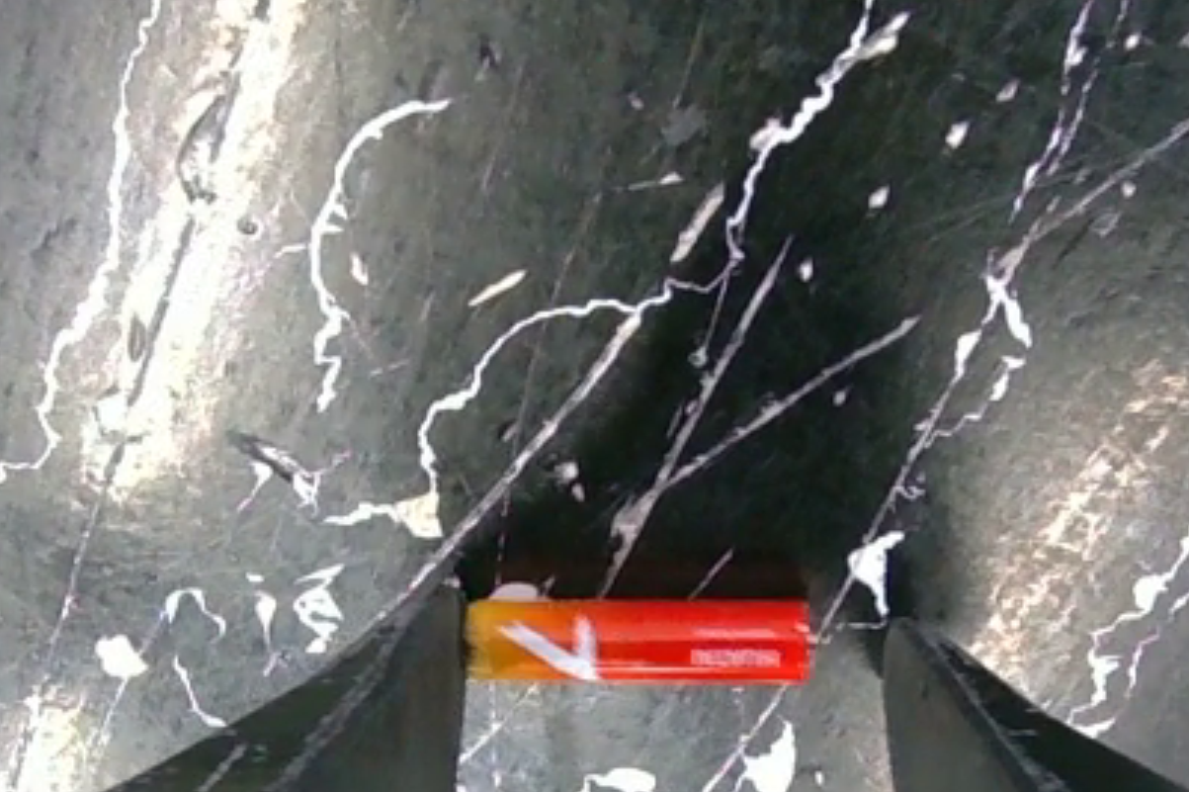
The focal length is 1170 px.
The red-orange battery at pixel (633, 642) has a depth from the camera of 145 mm.
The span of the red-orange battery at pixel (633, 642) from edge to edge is 11 mm.
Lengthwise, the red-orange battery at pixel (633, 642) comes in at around 43 mm.
